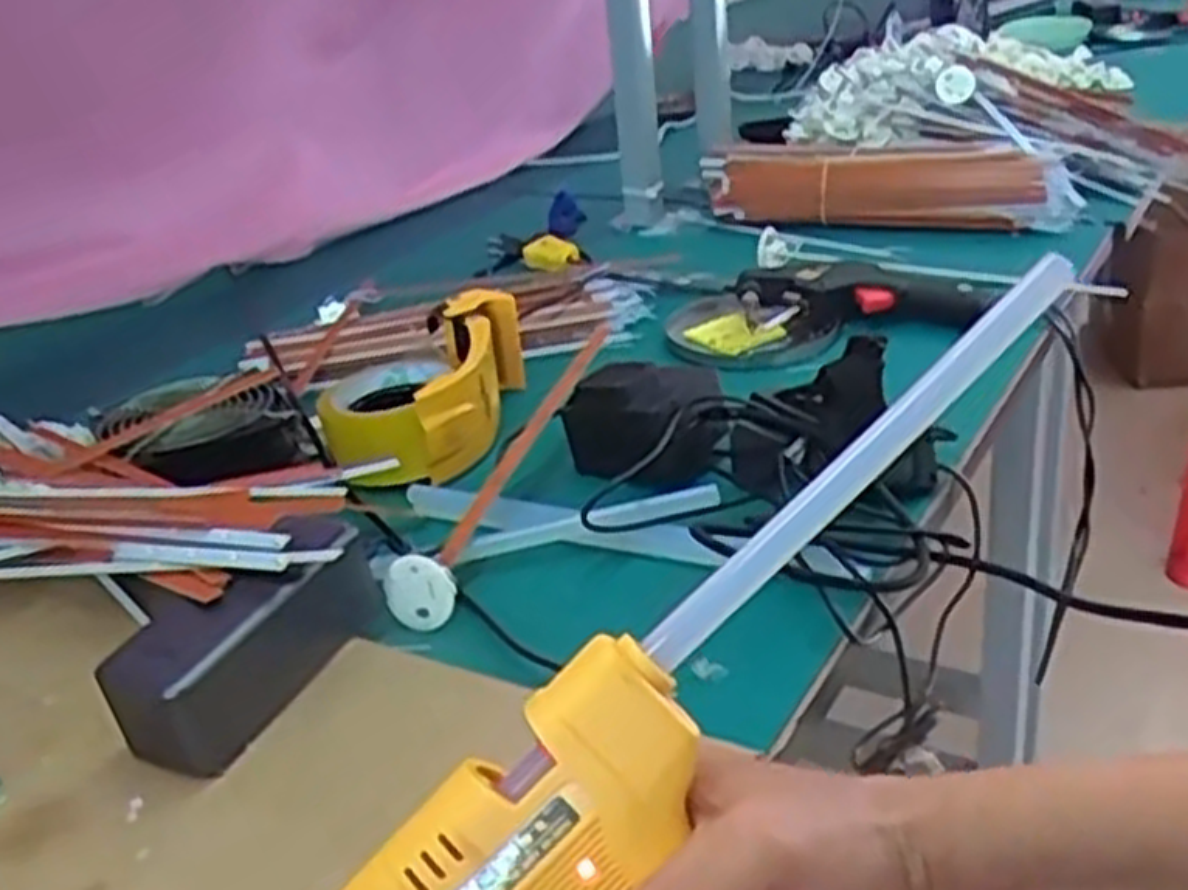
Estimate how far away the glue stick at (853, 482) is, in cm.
33.8
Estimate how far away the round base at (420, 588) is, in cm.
59.4
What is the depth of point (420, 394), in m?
0.750
